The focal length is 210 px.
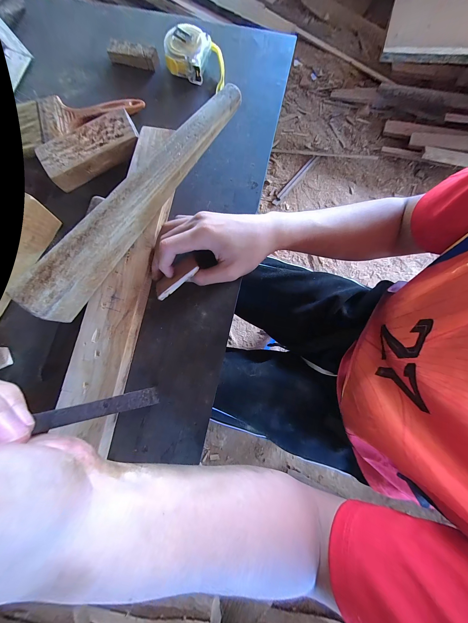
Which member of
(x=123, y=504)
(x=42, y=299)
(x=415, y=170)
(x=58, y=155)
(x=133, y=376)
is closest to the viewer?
(x=123, y=504)

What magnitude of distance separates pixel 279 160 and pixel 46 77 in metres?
1.128

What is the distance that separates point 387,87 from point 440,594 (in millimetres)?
1909

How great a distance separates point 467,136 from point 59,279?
1768 millimetres

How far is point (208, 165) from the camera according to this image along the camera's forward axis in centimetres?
31.3

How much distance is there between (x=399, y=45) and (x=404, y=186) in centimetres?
56.4

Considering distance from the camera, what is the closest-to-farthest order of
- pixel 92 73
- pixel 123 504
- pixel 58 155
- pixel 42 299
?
1. pixel 123 504
2. pixel 42 299
3. pixel 58 155
4. pixel 92 73

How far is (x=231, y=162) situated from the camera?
31.5cm

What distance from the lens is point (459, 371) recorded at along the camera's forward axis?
0.617 feet

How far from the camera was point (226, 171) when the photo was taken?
31.4 cm

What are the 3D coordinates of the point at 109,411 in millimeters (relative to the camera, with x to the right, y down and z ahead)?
(-98, 79, 169)

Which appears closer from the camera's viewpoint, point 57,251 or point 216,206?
point 57,251

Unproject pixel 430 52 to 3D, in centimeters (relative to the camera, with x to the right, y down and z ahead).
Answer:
(83.4, -109.9, 90.5)

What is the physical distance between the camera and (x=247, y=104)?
1.089ft

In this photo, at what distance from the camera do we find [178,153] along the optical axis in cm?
25.1

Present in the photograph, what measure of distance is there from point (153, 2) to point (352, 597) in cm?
229.6

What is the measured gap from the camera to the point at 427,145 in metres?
1.115

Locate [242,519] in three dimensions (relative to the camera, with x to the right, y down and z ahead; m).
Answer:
(0.006, 0.155, 0.159)

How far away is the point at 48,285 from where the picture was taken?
207 millimetres

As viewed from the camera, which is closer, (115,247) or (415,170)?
(115,247)

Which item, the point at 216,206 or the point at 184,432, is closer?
the point at 184,432

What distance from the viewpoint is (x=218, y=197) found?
12.10 inches

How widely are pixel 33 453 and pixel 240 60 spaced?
54.4 cm
